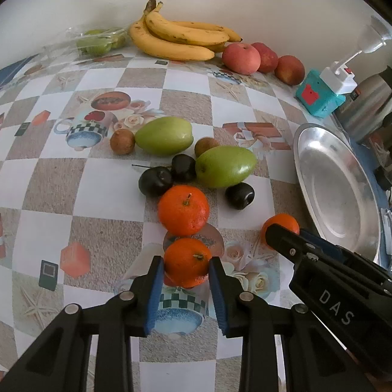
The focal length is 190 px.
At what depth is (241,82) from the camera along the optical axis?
27.9cm

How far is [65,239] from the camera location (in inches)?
5.01

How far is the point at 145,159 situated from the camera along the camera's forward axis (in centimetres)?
17.6

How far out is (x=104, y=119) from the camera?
18.6cm

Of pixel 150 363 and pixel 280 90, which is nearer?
pixel 150 363

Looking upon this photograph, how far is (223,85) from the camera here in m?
0.258

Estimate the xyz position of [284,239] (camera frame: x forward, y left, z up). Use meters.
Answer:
(0.121, -0.064, -0.030)

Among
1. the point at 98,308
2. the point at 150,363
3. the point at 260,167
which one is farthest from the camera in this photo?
the point at 260,167

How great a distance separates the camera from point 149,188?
0.468 feet

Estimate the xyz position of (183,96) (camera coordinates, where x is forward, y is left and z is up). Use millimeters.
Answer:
(225, 14, 135)

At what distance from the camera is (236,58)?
0.861ft

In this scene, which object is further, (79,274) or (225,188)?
(225,188)

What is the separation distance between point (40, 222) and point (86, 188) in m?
0.057

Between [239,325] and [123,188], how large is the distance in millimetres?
142

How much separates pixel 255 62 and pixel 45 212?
1.275 feet

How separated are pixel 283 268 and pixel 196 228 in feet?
0.343

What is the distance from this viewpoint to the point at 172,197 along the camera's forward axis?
0.440 ft
